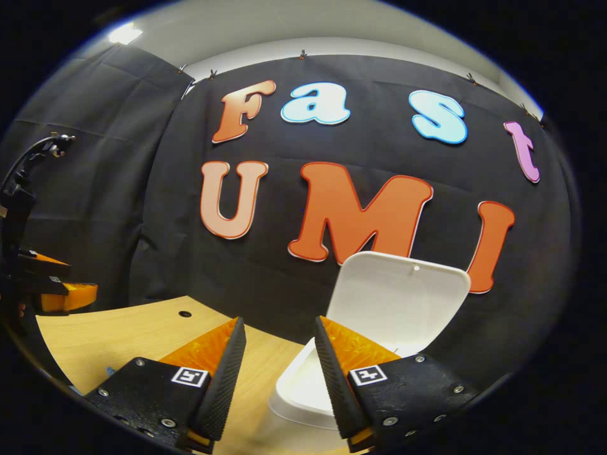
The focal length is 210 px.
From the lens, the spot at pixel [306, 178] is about 23.8 in away.
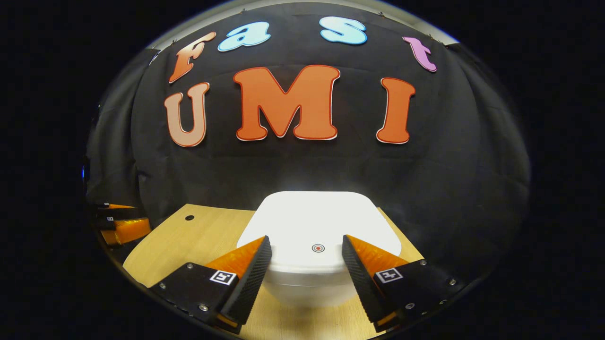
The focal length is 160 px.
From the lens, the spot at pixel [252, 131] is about 21.1 in away.
